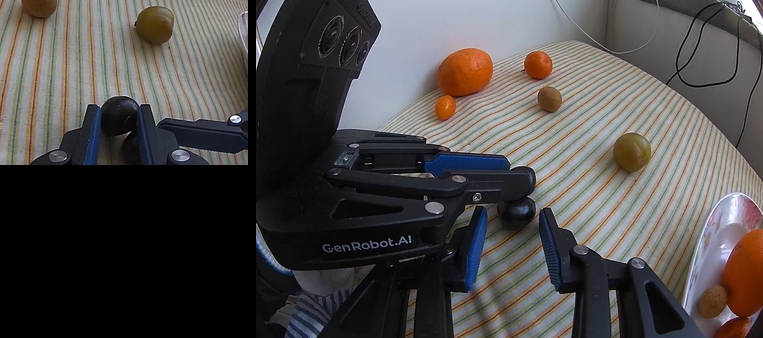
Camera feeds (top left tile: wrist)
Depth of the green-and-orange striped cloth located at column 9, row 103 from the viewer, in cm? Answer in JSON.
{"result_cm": 11.9}
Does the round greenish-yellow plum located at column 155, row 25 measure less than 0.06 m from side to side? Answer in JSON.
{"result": true}
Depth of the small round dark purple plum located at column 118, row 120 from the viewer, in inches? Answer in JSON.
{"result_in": 4.6}
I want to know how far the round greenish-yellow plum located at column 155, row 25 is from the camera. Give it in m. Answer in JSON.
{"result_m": 0.188}
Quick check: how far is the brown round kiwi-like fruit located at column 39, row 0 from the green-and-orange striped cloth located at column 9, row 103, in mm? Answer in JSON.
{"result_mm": 76}
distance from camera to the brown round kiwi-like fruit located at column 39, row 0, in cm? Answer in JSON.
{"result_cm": 15.8}
